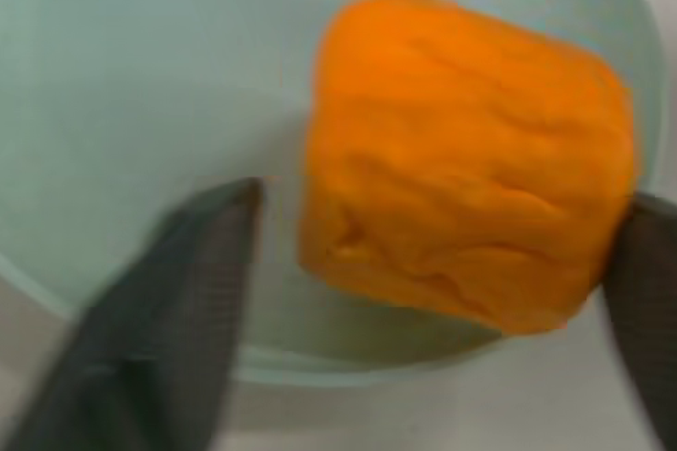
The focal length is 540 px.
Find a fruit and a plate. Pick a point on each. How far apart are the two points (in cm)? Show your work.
Fruit: pixel (469, 161), depth ≈ 8.2 cm
Plate: pixel (97, 30), depth ≈ 14.4 cm
Offset across the image ≈ 9.5 cm
Depth offset = 14.4 - 8.2 = 6.2 cm
Distance = sqrt(offset across the image^2 + depth offset^2) = sqrt(9.5^2 + 6.2^2) = 11.3 cm
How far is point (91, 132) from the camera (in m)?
0.130
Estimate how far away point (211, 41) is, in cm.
15.1
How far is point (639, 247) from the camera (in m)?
0.082
